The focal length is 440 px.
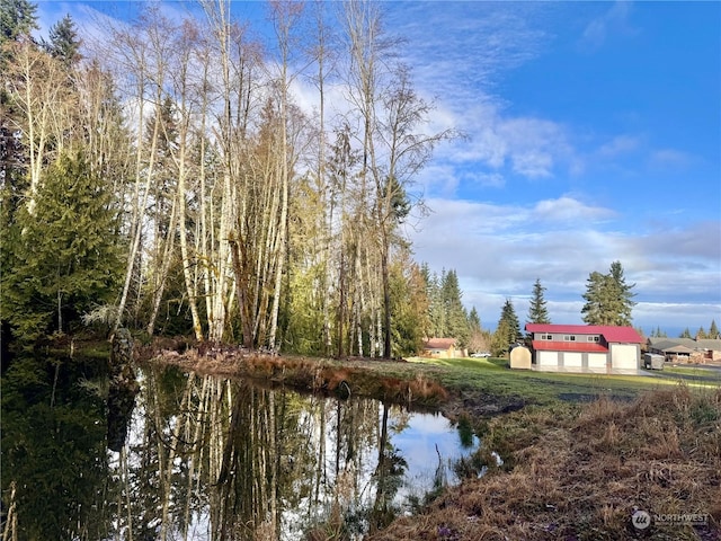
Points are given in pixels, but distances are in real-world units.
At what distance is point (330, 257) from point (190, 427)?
13.0 meters

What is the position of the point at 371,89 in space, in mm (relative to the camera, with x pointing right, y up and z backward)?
(385, 6511, -16016)

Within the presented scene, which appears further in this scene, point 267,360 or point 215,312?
point 215,312

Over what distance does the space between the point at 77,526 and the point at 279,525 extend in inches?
72.5

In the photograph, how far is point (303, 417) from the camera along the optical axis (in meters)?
8.79

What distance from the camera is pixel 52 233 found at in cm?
1627

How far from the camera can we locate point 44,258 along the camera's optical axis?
1620cm

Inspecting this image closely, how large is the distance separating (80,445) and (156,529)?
3.17 metres

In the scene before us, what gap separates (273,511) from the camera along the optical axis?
14.7ft

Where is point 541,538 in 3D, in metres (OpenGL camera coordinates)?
(1.30, -1.93, -3.21)

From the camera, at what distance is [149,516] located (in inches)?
166

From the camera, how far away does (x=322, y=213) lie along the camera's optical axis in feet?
65.2

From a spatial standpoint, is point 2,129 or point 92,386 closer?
point 92,386

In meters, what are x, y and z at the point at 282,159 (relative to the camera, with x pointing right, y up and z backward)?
(-2.93, 4.15, -16.64)

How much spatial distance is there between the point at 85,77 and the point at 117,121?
125 inches

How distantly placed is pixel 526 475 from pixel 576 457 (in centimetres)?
82

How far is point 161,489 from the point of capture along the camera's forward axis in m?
4.88

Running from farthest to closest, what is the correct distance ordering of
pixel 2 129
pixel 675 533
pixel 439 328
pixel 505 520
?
pixel 439 328, pixel 2 129, pixel 505 520, pixel 675 533

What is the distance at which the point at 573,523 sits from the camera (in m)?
3.36

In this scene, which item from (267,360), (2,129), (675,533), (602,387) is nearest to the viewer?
(675,533)

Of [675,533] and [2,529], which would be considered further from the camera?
[2,529]

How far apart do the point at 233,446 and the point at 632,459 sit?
505 cm

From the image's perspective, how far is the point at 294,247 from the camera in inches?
862
